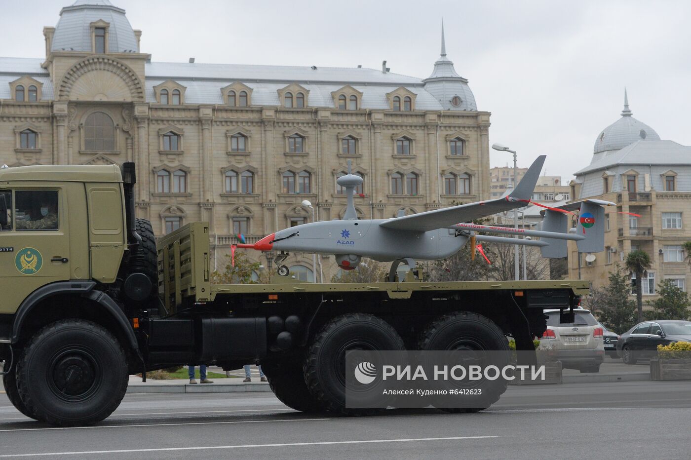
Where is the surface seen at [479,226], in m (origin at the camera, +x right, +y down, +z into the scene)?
(2.21, -0.06, 17.38)

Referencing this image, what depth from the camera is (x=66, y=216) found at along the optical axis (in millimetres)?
13484

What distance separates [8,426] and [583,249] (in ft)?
31.9

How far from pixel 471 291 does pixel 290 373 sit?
297 cm

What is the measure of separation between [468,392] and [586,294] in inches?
92.5

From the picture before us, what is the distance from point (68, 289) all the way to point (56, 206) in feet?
3.65

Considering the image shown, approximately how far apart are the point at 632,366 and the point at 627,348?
2.79 meters

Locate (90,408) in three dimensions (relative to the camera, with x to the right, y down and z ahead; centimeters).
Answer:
(-318, 222, 1308)

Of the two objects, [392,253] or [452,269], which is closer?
[392,253]

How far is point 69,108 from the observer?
7762 cm

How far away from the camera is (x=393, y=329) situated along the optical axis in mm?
14398

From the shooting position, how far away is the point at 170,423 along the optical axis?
13750 millimetres

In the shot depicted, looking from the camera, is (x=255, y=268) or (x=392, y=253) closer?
(x=392, y=253)

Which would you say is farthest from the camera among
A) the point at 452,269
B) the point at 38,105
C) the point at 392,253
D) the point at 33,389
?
the point at 38,105

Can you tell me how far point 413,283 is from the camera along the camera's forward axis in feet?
47.5

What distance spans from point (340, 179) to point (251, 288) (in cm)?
339

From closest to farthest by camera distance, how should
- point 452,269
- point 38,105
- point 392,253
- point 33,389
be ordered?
point 33,389 → point 392,253 → point 452,269 → point 38,105

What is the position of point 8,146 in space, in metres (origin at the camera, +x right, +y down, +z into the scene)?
(-24.77, -6.12, 77.31)

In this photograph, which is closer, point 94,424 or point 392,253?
point 94,424

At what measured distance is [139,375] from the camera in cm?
1459

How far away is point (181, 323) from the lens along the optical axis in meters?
13.9

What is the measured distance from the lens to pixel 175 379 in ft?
97.9

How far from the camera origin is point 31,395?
12.9 metres
